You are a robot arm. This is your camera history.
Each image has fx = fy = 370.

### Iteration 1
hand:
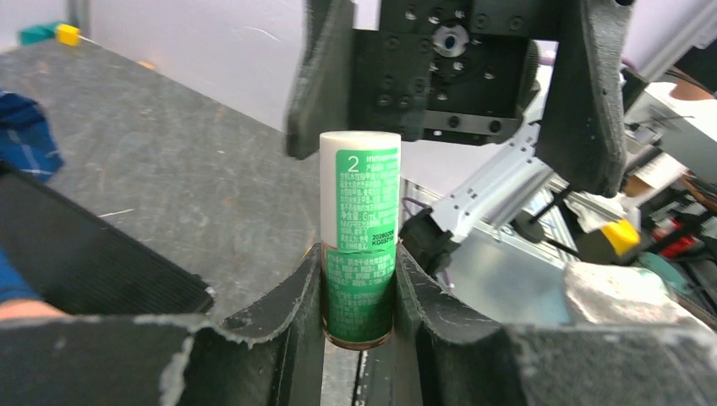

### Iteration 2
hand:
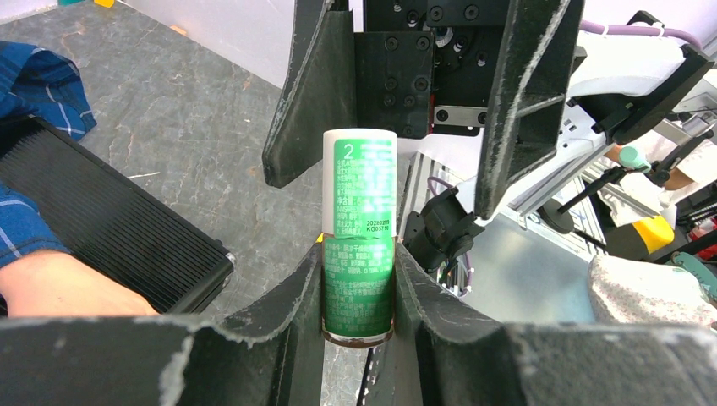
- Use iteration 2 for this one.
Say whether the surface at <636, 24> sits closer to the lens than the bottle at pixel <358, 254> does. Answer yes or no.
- no
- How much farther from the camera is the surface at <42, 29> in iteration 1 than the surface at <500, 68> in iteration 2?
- 0.559 m
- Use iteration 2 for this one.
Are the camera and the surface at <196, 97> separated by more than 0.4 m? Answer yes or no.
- yes
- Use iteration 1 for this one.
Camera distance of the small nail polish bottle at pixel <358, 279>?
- 0.104 m
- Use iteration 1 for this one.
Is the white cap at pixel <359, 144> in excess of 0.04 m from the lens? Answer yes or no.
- yes
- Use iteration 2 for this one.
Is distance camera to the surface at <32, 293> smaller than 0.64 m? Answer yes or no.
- yes
